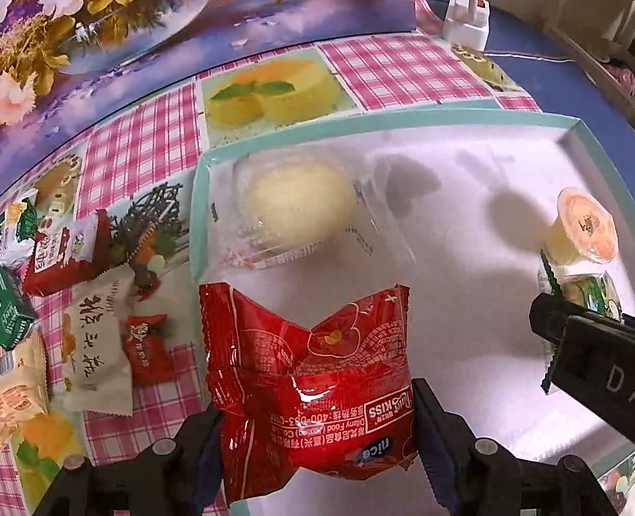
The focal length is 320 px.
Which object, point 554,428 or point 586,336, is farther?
point 554,428

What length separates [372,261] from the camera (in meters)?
0.175

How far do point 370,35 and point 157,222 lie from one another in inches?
11.27

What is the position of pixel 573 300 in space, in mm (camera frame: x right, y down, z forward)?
(114, 14, 109)

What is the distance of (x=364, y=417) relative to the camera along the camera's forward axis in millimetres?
79

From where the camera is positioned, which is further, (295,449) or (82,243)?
(82,243)

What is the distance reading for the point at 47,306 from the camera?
0.620 ft

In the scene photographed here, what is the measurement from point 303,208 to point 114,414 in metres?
0.156

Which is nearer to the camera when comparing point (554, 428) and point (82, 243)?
point (554, 428)

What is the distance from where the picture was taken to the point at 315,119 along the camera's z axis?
0.228 meters

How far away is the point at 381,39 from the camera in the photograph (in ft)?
0.917

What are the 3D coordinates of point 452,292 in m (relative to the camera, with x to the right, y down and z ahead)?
(0.074, 0.017, 0.164)

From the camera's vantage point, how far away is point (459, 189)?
19.2 centimetres

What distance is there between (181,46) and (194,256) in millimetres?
244

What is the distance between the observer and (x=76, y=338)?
15.4cm

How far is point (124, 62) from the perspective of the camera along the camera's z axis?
238 millimetres

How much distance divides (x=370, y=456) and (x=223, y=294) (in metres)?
0.065
